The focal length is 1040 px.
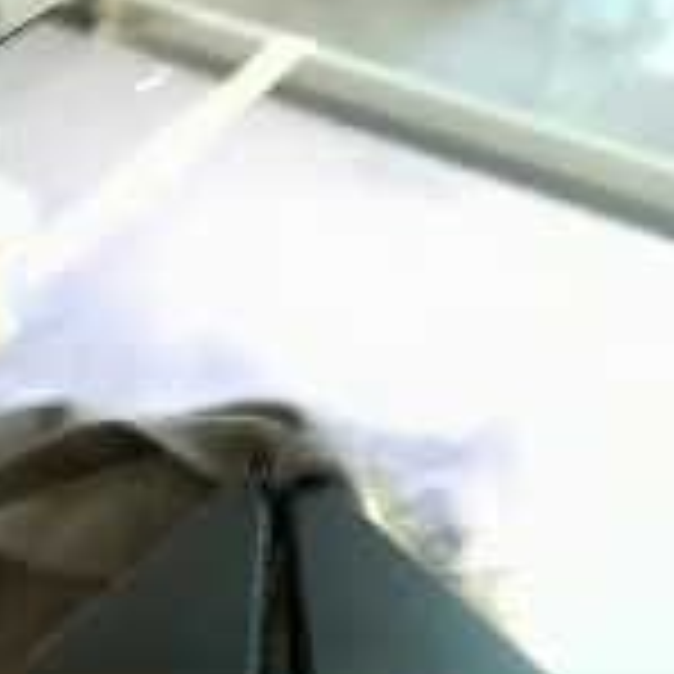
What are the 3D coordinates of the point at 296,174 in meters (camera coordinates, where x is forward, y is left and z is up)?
(1.198, 0.047, 0.187)

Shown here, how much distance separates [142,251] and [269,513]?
0.981 meters

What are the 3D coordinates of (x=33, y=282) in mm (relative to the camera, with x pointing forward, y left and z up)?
(1062, 315, 57)

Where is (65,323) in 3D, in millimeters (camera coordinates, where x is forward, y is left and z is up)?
(1016, 270, 14)

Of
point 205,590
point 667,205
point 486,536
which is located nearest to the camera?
point 205,590

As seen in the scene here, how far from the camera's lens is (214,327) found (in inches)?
39.82

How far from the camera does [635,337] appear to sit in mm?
998

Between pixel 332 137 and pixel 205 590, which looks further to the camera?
pixel 332 137

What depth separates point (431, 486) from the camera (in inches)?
34.27

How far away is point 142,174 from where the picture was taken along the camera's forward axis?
120.1 centimetres

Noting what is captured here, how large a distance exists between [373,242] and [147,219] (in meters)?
0.251

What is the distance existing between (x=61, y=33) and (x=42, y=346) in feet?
2.101

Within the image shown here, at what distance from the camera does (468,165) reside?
3.950ft

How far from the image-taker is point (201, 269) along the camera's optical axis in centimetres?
107.6

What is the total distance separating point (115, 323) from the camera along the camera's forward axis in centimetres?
101.6

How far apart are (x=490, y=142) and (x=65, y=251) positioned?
50.9 centimetres

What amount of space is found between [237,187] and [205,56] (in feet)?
1.010

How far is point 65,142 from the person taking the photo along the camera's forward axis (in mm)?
1254

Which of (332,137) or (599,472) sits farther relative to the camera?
(332,137)

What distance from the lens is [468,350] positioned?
987mm

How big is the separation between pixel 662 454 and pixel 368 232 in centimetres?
38.9

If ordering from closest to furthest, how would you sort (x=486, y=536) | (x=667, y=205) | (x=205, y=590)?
(x=205, y=590) < (x=486, y=536) < (x=667, y=205)

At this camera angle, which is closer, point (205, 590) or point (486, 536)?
point (205, 590)
